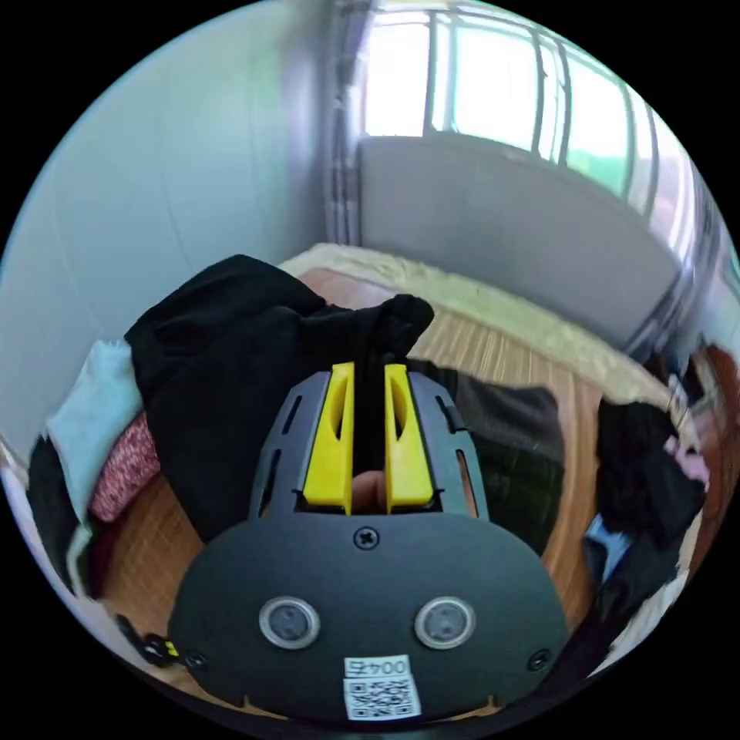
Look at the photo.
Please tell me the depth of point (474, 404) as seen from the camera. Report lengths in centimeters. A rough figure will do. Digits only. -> 25
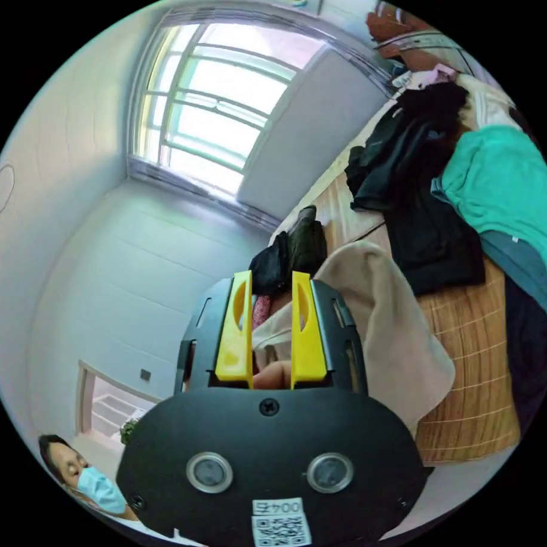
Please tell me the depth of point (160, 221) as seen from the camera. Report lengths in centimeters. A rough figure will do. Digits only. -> 226
